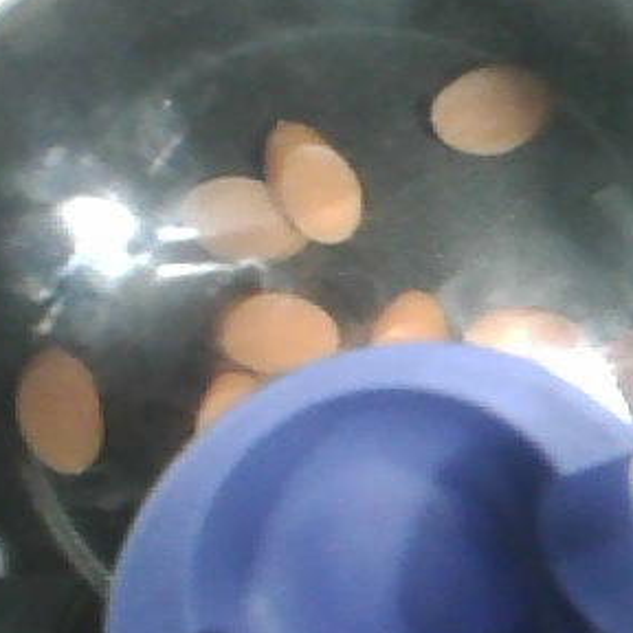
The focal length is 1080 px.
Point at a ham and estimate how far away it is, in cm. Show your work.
Location: (321, 192)
Edges: (288, 148), (351, 238)
Apparent size = sqrt((351 - 288)^2 + (238 - 148)^2) = 110 px
Physical size: about 2.2 cm
Depth = focal length * physical size / apparent size = 1080 * 2.2 / 110 = 21.6 cm
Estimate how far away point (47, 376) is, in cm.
23.0
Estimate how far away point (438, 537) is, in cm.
10.8
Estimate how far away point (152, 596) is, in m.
0.103
